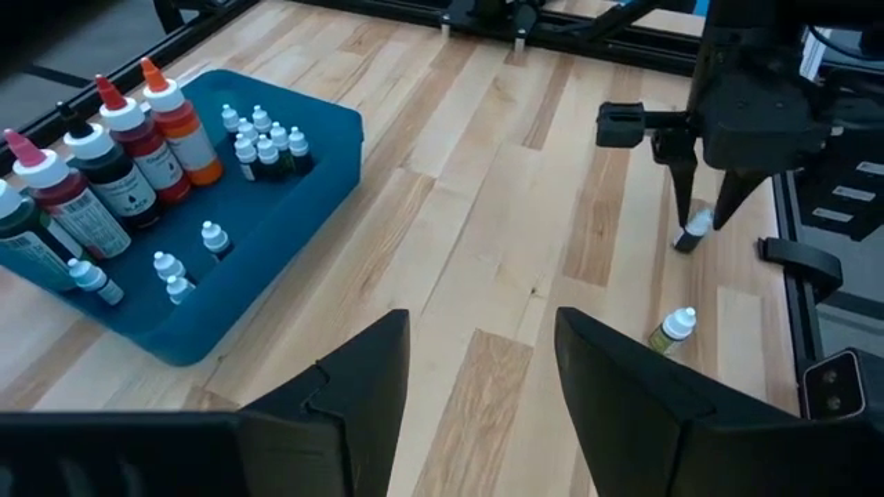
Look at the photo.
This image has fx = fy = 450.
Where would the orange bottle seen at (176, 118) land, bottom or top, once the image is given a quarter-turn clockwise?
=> top
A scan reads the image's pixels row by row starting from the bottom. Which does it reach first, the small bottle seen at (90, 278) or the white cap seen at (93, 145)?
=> the small bottle
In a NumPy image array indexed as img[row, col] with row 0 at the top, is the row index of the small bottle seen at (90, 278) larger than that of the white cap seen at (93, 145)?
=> yes
